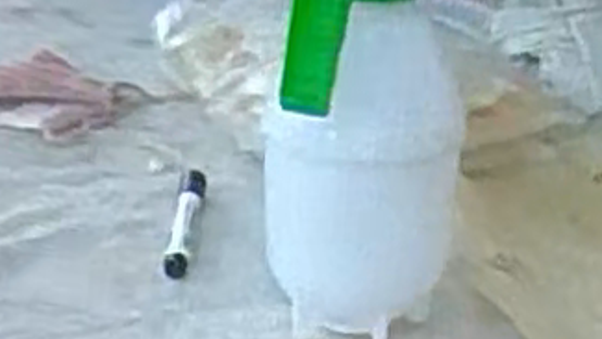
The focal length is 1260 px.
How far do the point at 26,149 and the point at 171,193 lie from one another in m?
0.138

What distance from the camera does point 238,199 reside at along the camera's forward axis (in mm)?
891

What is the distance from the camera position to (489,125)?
0.918m

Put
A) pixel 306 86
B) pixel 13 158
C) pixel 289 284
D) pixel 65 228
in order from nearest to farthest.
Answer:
pixel 306 86, pixel 289 284, pixel 65 228, pixel 13 158

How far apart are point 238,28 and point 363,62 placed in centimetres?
36.8

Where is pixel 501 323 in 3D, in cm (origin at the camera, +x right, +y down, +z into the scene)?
(11.4, 8.8, 71.4)

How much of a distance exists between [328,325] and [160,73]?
1.197 ft

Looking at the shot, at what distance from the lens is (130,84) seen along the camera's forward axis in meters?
1.050

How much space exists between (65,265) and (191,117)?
0.236 m

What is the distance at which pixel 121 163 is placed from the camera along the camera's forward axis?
0.940 meters

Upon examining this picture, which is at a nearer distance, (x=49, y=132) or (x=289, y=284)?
(x=289, y=284)

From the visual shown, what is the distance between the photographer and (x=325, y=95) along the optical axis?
0.630 m

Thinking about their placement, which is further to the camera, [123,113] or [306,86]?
[123,113]

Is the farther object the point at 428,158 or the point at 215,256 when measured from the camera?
the point at 215,256

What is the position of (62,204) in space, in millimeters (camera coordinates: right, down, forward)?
(-162, 24, 880)

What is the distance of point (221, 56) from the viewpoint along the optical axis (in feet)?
3.275

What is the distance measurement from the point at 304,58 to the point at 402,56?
0.061 meters

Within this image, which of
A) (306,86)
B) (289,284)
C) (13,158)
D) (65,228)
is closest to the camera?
(306,86)

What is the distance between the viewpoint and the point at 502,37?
1013mm

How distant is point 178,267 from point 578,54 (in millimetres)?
391

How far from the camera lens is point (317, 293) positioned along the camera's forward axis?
74.3 centimetres

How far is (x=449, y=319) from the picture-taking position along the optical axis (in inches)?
28.66

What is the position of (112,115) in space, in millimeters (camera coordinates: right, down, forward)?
(-147, -42, 1006)
